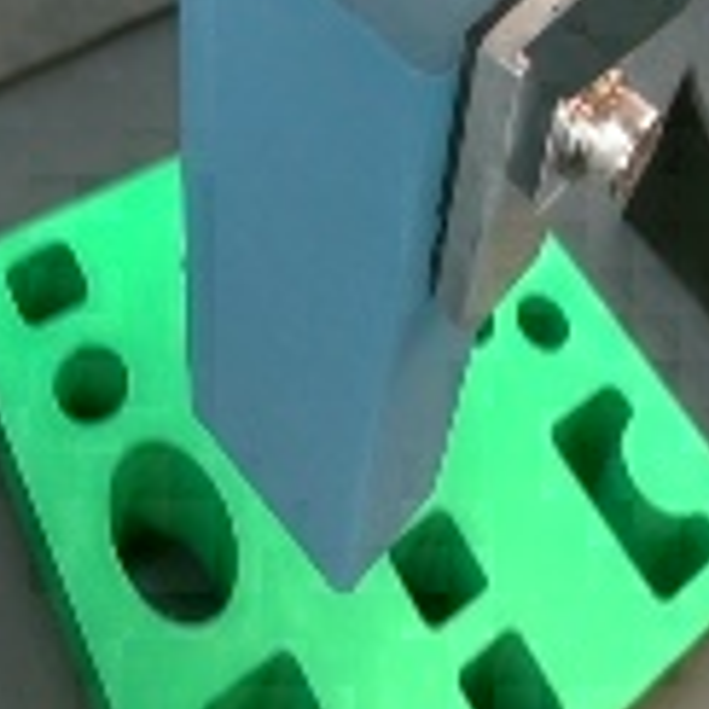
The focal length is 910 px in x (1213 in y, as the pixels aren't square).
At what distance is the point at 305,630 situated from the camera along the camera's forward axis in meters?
0.295

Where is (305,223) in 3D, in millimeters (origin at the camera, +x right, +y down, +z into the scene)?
(-8, -16, 144)

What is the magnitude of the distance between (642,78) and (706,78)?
43mm

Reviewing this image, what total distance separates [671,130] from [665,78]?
115 mm

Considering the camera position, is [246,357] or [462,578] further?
[462,578]

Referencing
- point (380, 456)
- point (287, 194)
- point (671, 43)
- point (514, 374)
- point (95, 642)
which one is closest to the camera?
point (287, 194)

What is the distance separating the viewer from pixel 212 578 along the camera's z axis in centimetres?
34.8

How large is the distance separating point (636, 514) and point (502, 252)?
24.3 centimetres

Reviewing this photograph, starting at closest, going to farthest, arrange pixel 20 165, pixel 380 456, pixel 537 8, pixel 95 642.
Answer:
1. pixel 537 8
2. pixel 380 456
3. pixel 95 642
4. pixel 20 165

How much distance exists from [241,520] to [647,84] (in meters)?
0.355

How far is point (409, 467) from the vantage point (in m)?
0.180

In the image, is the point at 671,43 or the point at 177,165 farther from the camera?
the point at 671,43

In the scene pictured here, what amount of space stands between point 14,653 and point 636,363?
25.3 centimetres

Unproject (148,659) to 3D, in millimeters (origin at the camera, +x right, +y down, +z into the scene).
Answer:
(-64, 71, 281)

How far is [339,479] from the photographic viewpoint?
6.78 inches

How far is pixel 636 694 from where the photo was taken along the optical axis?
0.308 meters

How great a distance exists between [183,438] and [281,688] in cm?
7.2

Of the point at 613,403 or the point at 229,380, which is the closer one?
the point at 229,380

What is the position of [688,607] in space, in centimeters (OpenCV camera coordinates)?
(11.6, 6.6, 32.6)

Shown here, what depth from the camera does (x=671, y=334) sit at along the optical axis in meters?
0.455

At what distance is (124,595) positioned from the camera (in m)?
0.289

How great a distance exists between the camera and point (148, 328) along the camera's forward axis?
1.106 feet

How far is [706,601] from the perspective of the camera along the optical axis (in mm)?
329
